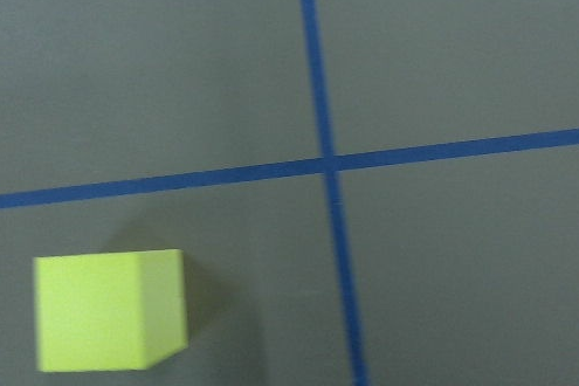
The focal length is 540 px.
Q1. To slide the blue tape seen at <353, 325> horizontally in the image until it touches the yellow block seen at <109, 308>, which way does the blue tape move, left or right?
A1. left

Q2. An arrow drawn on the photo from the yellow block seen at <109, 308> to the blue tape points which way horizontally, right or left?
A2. right

